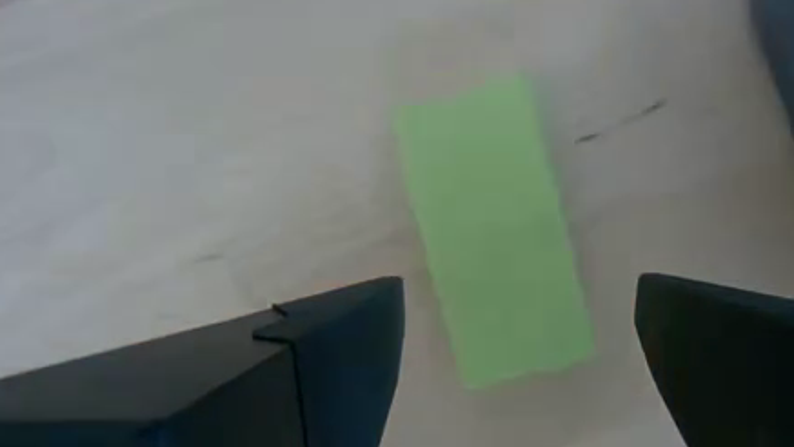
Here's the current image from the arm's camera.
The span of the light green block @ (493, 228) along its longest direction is 6.1 cm.
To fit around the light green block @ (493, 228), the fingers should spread 3.0 cm.
